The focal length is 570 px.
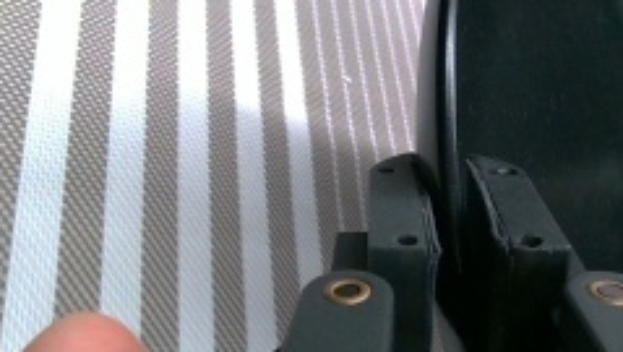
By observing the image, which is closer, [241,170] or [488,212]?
[488,212]

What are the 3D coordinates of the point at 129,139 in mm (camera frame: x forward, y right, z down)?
(192, -58, -12)

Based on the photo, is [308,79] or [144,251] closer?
[144,251]

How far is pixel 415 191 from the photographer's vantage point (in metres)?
0.09

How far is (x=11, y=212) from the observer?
164mm

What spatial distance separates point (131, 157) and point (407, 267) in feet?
0.44

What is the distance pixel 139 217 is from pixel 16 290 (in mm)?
39

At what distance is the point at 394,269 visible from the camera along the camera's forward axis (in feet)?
0.26

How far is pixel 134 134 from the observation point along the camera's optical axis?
0.19 metres

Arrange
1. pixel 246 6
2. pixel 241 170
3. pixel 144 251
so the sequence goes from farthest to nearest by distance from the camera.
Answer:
pixel 246 6, pixel 241 170, pixel 144 251

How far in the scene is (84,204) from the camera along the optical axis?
0.577 ft

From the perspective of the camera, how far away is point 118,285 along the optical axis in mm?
172

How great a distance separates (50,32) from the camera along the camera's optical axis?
0.19m

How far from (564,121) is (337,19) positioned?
13.5 centimetres

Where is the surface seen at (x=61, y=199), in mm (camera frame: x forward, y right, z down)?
(173, -70, 7)

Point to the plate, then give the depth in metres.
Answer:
[569, 105], 0.194 metres

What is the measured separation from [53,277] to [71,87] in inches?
2.39

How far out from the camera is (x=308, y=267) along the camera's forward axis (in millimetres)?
214
